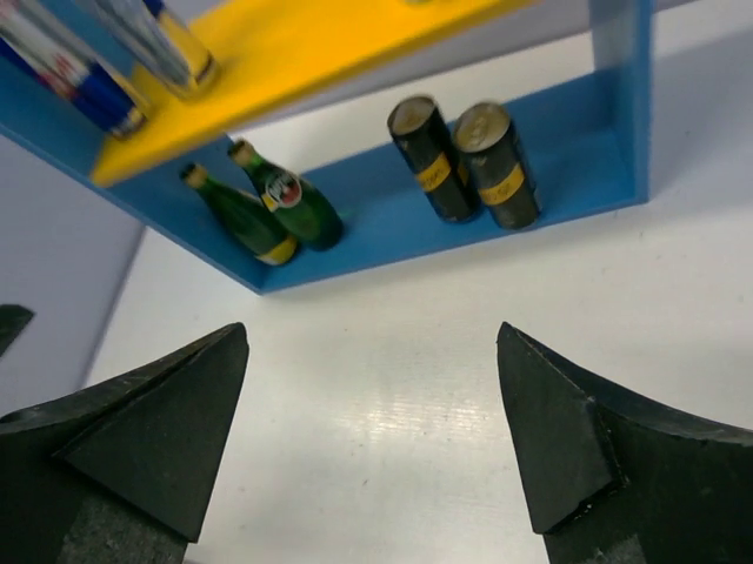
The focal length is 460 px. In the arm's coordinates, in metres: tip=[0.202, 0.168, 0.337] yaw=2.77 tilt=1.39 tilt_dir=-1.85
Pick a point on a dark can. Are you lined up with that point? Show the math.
Dark can: pixel (419, 132)
Where the gripper would land, going straight down: (549, 460)
Gap right in the image ≈ -0.051 m
Gap up in the image ≈ 0.282 m
Image right, in the arm's axes = (cos(yaw), sin(yaw)) = (cos(2.77), sin(2.77)) = (-0.932, 0.363)
Image up, in the arm's axes = (-sin(yaw), cos(yaw)) = (-0.363, -0.932)
Move = gap right × image right + gap up × image up = -0.051 × (-0.932, 0.363) + 0.282 × (-0.363, -0.932) = (-0.055, -0.281) m
New position = tip + move = (0.202, 0.168) + (-0.055, -0.281) = (0.147, -0.113) m
Distance to move = √((-0.055)² + (-0.281)²) = 0.286 m
Lined up (within 0.02 m)? 0.286 ≥ 0.02, so no
